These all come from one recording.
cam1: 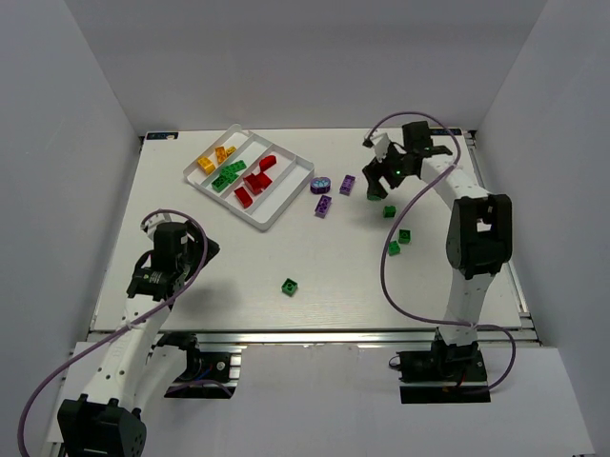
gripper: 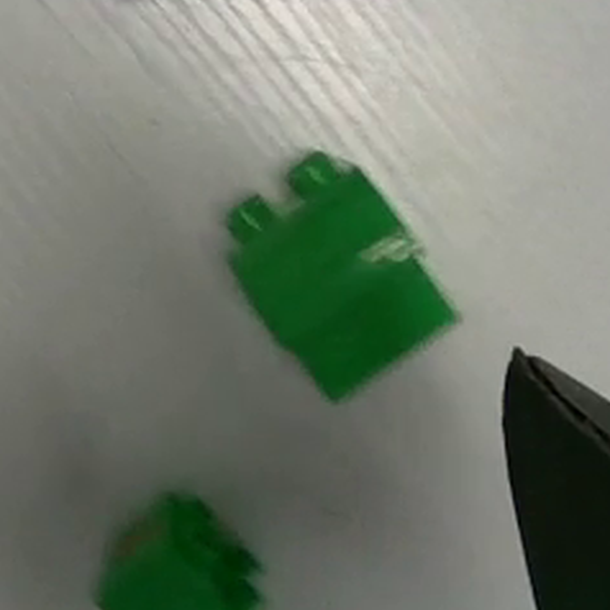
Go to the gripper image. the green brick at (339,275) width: 3.2 cm
